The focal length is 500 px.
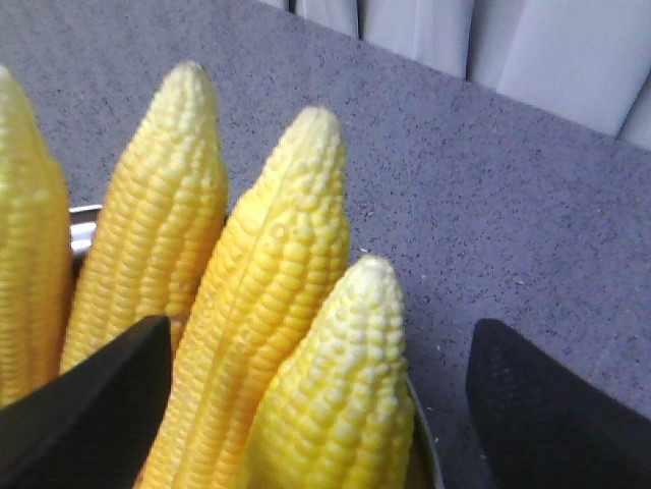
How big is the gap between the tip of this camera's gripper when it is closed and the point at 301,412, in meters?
0.017

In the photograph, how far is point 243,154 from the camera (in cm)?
42.6

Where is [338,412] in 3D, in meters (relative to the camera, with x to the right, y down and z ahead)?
(0.003, 0.044, 0.123)

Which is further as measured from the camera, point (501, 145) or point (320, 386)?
point (501, 145)

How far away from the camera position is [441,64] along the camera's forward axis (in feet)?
1.536

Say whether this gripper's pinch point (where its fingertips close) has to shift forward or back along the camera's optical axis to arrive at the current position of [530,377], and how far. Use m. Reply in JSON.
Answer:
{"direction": "back", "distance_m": 0.027}

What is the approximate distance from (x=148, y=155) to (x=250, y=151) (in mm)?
271

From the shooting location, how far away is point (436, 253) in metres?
0.359

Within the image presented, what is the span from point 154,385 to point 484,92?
0.420 meters

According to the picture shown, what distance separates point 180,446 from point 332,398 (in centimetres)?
7.4

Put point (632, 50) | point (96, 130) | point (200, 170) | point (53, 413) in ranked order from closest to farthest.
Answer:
point (53, 413) < point (200, 170) < point (632, 50) < point (96, 130)

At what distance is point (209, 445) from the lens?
6.36 inches

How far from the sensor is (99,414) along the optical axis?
8.4cm

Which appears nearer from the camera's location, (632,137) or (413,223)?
(413,223)

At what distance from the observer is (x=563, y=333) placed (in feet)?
1.047

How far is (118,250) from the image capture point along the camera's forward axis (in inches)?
6.49

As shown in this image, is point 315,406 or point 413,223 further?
point 413,223

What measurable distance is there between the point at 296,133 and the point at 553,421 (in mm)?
97

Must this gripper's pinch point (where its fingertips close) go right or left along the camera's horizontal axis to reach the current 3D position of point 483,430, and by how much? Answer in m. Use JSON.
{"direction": "right", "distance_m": 0.035}

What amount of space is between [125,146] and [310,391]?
370 millimetres

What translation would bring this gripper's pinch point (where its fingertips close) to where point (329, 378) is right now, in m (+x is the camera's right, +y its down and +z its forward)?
(0.001, 0.006, 0.004)

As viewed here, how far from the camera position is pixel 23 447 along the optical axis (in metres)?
0.065

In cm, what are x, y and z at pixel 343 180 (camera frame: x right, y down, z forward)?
(0.6, -1.5, 15.2)

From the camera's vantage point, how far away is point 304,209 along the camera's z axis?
14.6 cm

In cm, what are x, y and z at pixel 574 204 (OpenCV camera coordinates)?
(18.5, -1.9, 37.8)

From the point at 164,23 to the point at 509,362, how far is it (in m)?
0.551

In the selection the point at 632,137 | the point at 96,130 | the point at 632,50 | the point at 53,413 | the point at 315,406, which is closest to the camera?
the point at 53,413
